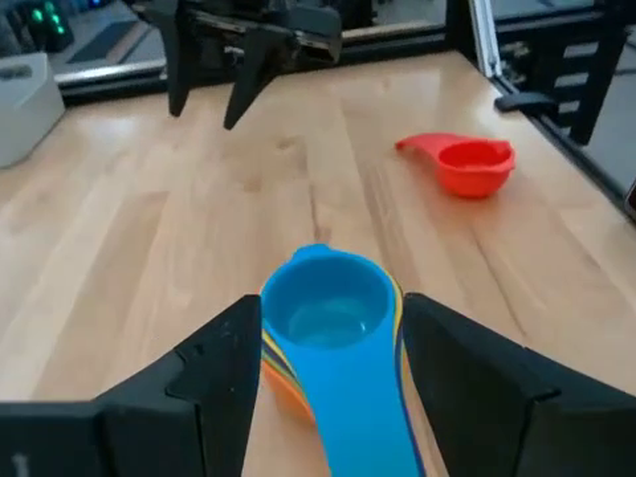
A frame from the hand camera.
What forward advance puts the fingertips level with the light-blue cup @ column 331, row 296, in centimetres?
About 11.7 centimetres, forward only.
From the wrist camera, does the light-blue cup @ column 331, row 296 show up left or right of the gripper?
Going by the photo, right.
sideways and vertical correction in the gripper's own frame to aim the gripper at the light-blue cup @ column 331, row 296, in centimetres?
It's 1.3 centimetres to the right and 5.4 centimetres down.
